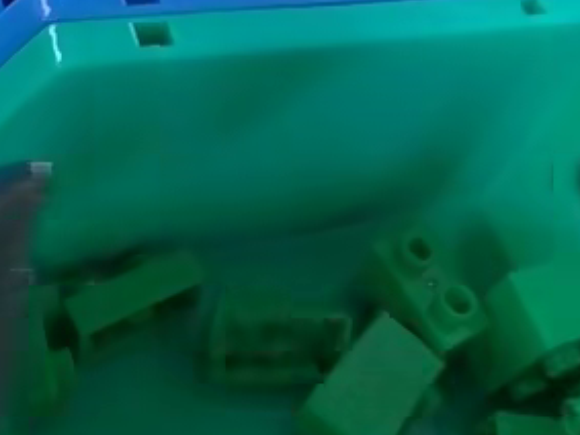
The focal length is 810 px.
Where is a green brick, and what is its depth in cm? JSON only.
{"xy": [271, 341], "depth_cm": 18.5}
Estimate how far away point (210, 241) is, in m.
0.194
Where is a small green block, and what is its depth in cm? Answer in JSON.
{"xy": [357, 413], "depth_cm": 17.3}
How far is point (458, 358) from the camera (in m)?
0.198
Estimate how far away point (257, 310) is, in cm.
18.6
